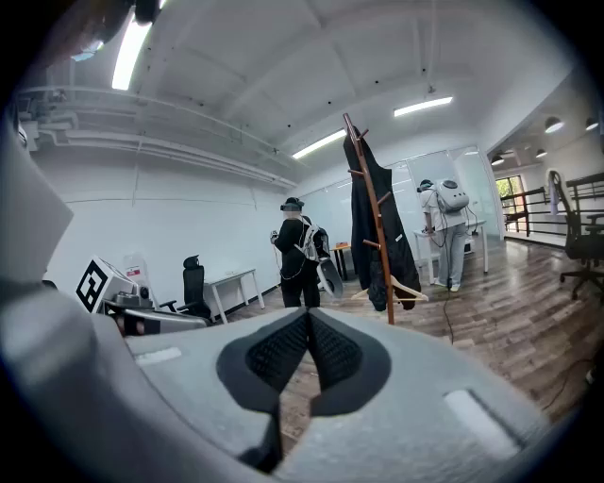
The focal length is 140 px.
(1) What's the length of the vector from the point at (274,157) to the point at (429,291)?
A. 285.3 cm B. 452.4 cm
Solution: B
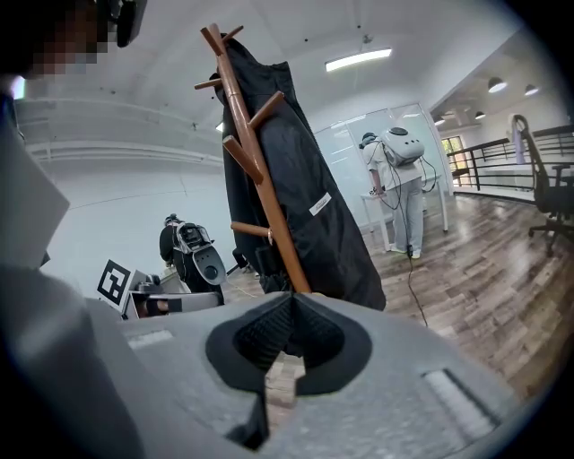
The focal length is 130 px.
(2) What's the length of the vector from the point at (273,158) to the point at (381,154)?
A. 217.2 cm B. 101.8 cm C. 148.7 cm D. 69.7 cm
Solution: C
